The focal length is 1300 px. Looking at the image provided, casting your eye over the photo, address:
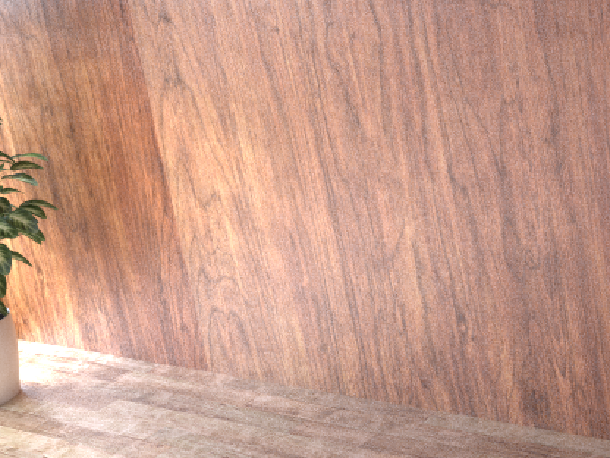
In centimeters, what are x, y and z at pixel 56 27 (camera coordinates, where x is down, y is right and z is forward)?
(-61, -74, 399)

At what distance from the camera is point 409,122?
3159 mm

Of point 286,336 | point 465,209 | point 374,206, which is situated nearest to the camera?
point 465,209

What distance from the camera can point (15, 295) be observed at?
15.2 ft

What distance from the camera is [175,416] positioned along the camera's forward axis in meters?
3.76

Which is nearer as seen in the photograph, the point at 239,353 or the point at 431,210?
the point at 431,210

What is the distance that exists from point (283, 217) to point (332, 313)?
0.95 feet

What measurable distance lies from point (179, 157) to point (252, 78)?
43 centimetres

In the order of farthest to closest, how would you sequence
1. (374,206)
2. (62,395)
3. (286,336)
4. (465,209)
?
(62,395) > (286,336) > (374,206) > (465,209)

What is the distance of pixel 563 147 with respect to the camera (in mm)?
2869

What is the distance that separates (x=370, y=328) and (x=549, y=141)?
2.76 ft

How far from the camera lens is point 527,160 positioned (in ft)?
9.69

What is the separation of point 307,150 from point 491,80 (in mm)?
658

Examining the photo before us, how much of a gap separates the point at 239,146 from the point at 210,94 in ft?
0.54

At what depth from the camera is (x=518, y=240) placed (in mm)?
3045

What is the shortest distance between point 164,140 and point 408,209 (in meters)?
0.89

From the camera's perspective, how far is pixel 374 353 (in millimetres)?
3508

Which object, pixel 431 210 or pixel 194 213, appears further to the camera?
pixel 194 213

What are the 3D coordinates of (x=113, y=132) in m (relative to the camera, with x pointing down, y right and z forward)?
(-0.29, -0.56, 3.97)

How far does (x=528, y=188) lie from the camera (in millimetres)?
2975

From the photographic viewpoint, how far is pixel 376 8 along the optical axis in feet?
10.2

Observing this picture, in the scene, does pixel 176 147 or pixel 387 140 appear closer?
pixel 387 140

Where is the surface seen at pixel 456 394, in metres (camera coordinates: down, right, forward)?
(0.42, 0.39, 3.35)
